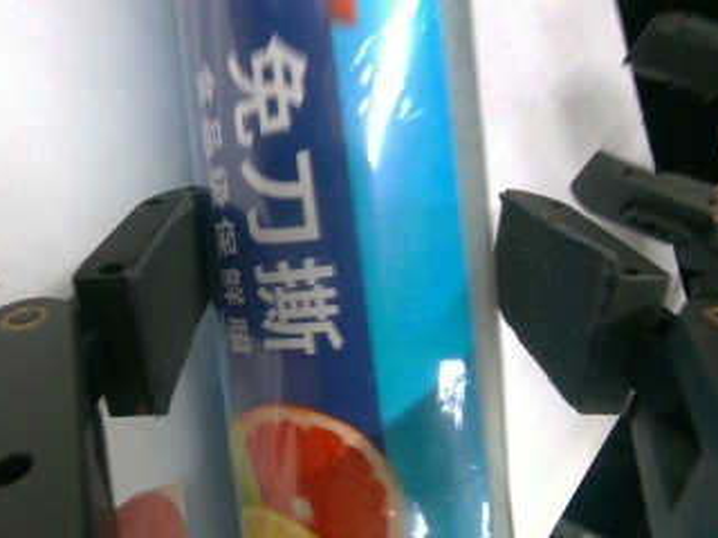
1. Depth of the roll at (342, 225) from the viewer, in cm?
7.5
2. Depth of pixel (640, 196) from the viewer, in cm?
17.2
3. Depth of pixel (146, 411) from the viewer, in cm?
7.7
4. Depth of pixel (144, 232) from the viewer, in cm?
8.0
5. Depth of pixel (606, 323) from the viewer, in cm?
8.3
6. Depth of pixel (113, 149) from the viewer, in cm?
10.2
